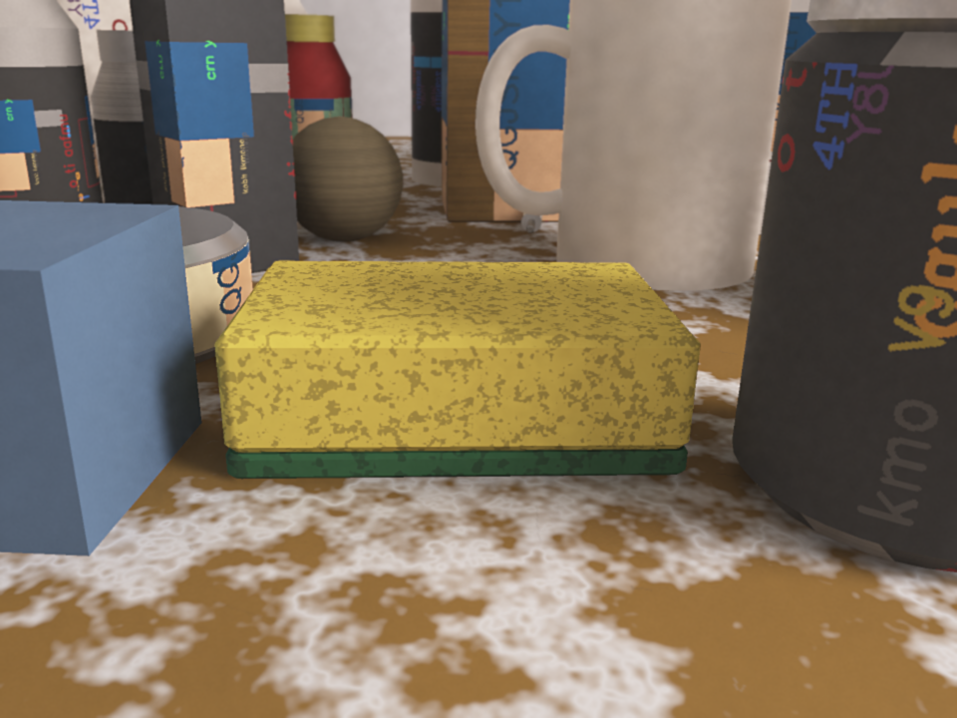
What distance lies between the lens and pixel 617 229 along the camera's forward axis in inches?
12.90

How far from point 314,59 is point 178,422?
0.974 feet

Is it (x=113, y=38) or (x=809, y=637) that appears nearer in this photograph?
(x=809, y=637)

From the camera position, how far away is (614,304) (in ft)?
0.649

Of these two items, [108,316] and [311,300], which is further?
[311,300]

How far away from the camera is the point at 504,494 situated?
17.9 centimetres

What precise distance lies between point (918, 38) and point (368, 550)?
12.7 cm

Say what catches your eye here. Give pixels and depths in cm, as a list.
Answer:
- plug [531, 222]: 41.2 cm
- ball [345, 179]: 36.3 cm

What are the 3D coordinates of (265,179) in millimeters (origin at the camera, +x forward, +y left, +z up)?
(333, 84, 71)

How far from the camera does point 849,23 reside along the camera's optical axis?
14.2 centimetres

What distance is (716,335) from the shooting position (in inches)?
11.00

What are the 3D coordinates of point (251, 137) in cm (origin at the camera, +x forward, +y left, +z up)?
(32.4, 8.8, 8.6)

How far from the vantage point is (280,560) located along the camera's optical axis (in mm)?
154

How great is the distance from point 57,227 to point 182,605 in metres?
0.079

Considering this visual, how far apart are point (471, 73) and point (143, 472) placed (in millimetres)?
301

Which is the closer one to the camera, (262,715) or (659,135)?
(262,715)

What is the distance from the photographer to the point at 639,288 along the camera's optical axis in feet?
0.692

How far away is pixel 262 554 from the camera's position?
156 millimetres
